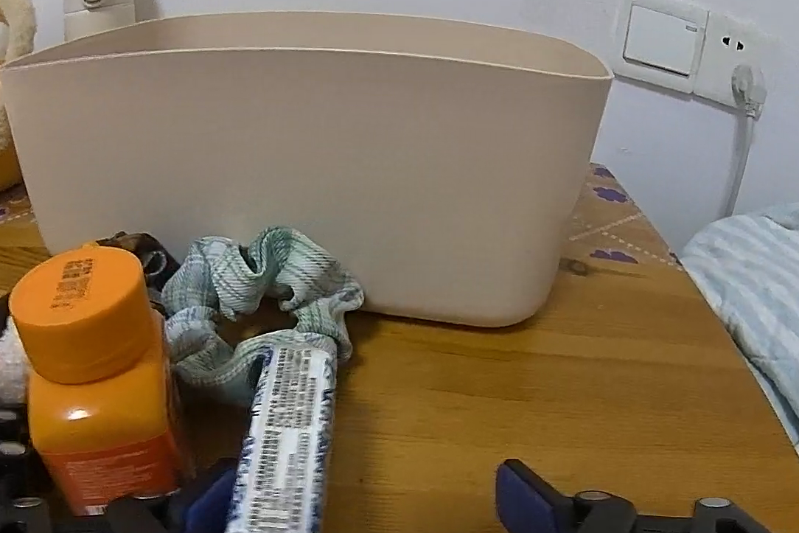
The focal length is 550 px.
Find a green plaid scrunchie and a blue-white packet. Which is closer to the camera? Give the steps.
Green plaid scrunchie: at (265, 283), depth: about 18.9 cm
Blue-white packet: at (287, 453), depth: about 12.8 cm
Depths: 12.8 < 18.9
Answer: blue-white packet
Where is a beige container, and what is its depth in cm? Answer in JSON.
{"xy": [309, 180], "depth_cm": 19.8}
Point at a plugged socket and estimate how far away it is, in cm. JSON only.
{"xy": [732, 60], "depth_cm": 38.7}
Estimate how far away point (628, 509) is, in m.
0.088
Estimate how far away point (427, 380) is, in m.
0.220
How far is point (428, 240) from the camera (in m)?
0.211
